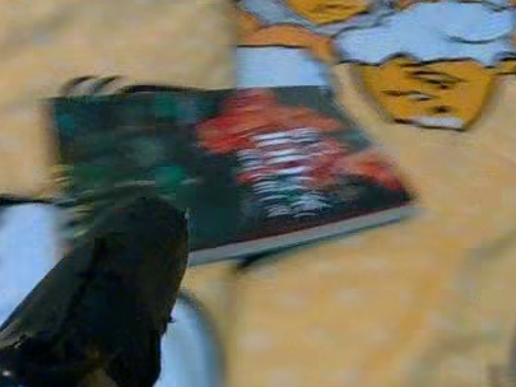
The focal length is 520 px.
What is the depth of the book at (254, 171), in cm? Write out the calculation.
Real size ≈ 20.0 cm
Edge pixels: (60, 185), (390, 162)
Size in pixels = sqrt((390 - 60)^2 + (185 - 162)^2) = 331 px
Distance from the camera = focal length * real size / size in pixels = 520 * 20.0 / 331 = 31.4 cm
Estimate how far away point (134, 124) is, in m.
0.327
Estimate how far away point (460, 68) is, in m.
0.478
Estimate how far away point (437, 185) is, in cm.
34.6
